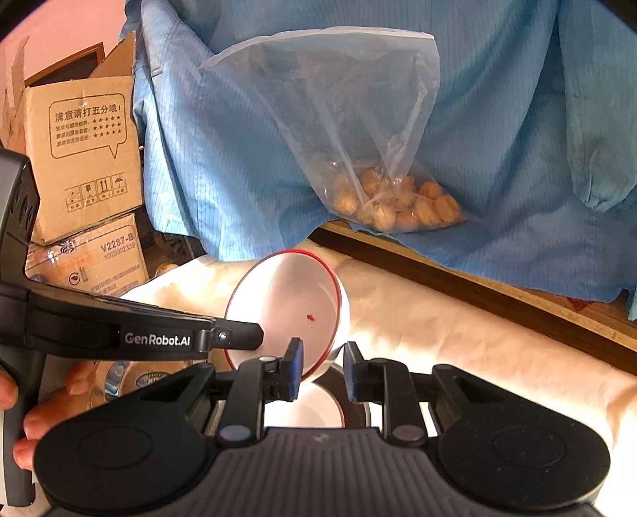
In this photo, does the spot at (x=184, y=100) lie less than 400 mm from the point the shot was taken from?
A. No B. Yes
B
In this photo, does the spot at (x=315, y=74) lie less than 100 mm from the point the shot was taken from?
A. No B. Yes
A
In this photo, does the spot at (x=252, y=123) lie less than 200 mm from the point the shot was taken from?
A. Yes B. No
B
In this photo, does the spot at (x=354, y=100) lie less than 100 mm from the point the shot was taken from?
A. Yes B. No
B
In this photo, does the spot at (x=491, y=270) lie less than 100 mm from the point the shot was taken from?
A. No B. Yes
A
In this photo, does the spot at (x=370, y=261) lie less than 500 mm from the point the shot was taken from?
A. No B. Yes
B
